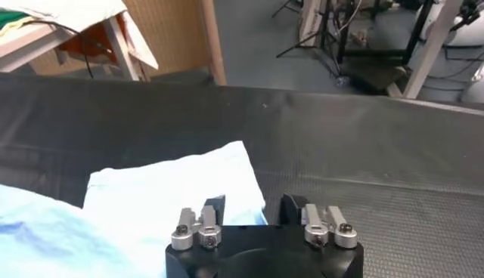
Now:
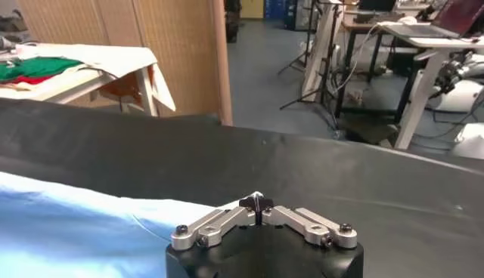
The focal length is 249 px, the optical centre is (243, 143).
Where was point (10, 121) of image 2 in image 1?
out of view
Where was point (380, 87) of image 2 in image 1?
[385, 24]
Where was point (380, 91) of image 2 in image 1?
[386, 28]
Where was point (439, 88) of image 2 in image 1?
[460, 19]
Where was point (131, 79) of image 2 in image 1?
[97, 34]
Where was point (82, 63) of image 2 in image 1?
[27, 15]
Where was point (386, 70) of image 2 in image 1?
[393, 4]
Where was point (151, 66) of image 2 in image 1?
[120, 15]
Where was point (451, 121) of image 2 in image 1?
[466, 57]
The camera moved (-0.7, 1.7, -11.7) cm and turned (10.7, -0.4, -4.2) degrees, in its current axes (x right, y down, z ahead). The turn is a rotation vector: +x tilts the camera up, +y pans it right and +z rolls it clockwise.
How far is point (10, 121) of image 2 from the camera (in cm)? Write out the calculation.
In image 1: out of view, so can't triangulate
Depth by eye ≈ 54.0 cm
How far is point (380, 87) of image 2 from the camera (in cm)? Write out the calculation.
In image 1: (385, 24)
Lens distortion: small
Corrected for the turn = (385, 24) rotated by (-10.7, 0.4, 4.2) degrees = (384, 86)
Parallax in x = 384 - 380 = 4 px, too small to triangulate
Depth by eye ≈ 279.7 cm
